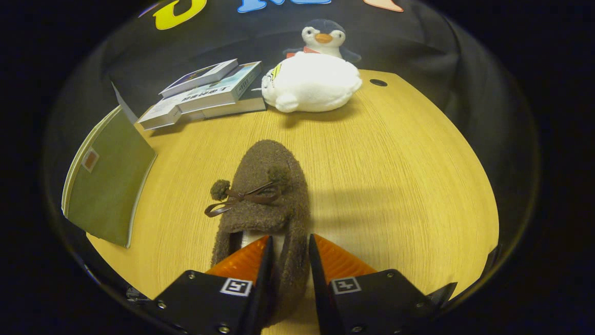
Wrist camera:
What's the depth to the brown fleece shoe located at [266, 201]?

Depth: 14.8 centimeters.

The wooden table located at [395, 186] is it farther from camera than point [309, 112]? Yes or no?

No.

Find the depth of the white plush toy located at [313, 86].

Around 23.8 centimeters.

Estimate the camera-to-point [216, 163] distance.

25.0 centimeters, roughly.

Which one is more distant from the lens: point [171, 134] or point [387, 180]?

My answer is point [171, 134].

